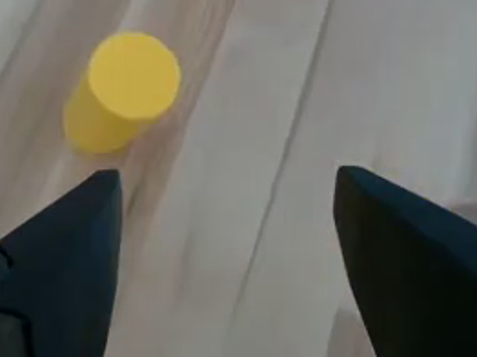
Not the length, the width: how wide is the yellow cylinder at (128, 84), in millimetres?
26 millimetres.
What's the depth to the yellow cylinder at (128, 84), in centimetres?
18.3 centimetres.
